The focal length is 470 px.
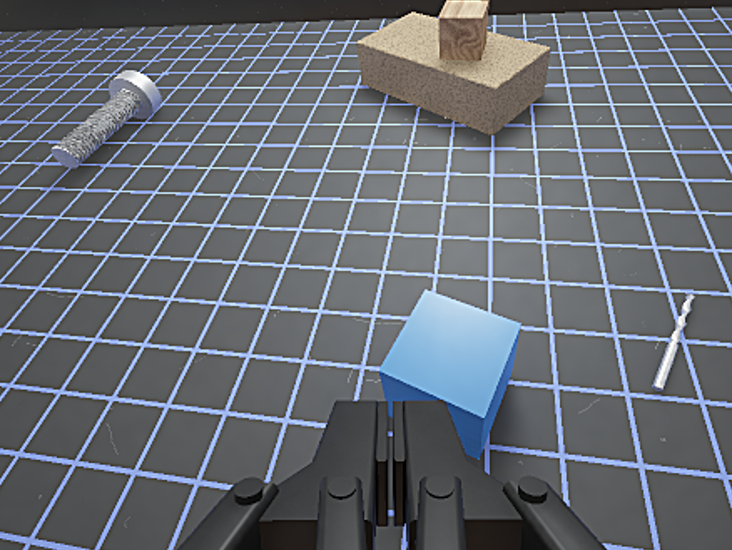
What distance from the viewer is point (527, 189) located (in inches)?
11.30

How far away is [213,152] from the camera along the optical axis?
35.8 cm

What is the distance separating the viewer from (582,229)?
0.854 ft

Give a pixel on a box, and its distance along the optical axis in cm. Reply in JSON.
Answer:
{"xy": [453, 82], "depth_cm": 32.0}

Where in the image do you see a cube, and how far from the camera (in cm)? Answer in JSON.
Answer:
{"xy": [453, 363], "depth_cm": 17.5}

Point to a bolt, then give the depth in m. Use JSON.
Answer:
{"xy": [109, 117], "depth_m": 0.365}

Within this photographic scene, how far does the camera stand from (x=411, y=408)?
0.106 metres

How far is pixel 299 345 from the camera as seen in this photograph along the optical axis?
238mm

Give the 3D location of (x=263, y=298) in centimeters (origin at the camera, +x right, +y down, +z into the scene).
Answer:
(-5.6, 1.2, 26.1)

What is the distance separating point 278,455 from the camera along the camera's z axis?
8.10 inches

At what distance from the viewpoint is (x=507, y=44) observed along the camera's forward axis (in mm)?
334

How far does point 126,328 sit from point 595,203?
277 mm

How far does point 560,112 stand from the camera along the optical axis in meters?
0.334

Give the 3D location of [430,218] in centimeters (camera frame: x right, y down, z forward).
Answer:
(4.0, -3.6, 28.2)
